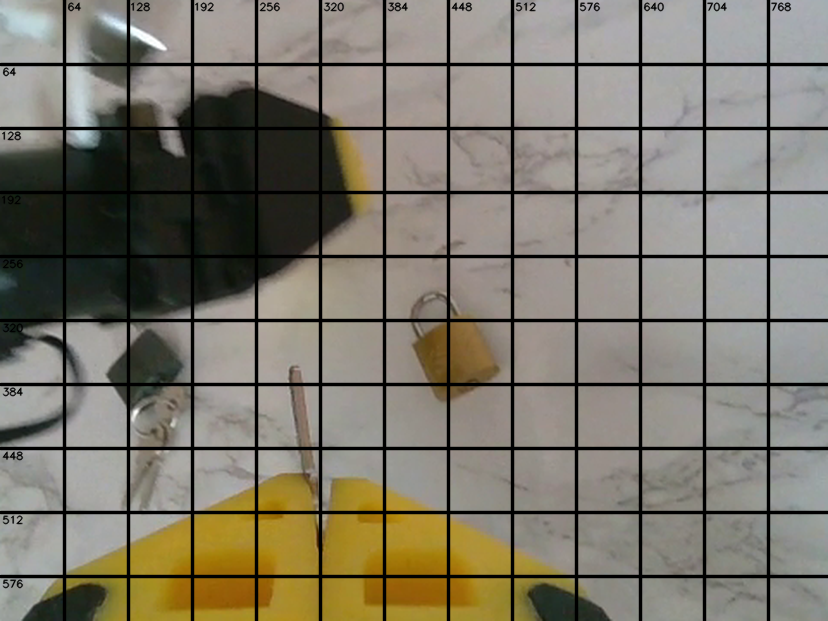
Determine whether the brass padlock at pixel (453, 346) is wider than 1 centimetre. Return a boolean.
True
